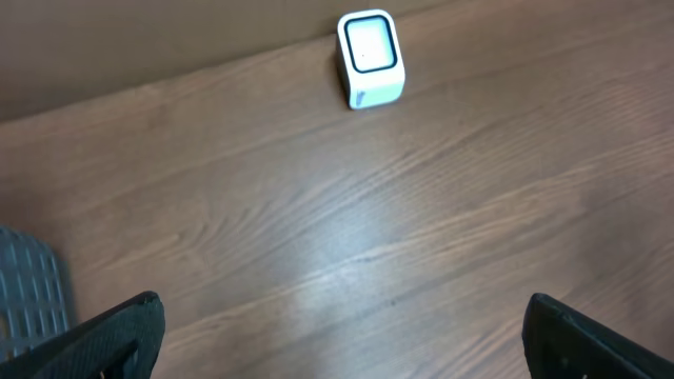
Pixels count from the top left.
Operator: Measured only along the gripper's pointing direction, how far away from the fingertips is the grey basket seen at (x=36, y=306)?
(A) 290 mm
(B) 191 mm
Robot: B
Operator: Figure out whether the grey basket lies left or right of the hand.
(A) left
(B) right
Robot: A
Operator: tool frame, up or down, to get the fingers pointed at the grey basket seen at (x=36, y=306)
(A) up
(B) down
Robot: B
